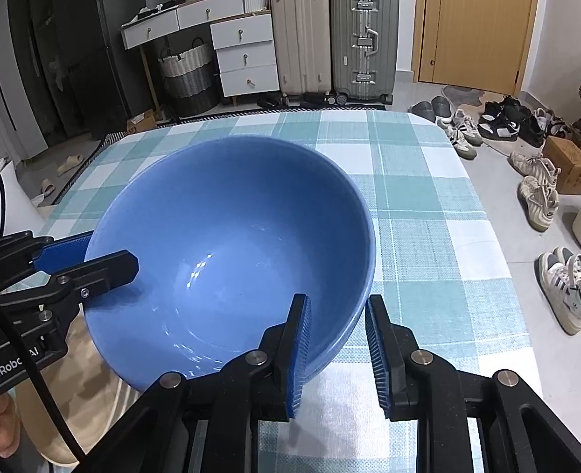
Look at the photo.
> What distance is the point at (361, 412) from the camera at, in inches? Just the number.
7.2
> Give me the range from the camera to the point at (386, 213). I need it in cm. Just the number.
31.4
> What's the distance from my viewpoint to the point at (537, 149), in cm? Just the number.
118.4
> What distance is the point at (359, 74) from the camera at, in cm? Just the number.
152.9
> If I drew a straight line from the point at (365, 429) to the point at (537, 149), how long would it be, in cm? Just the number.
188.1
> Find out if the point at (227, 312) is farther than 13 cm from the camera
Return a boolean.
true
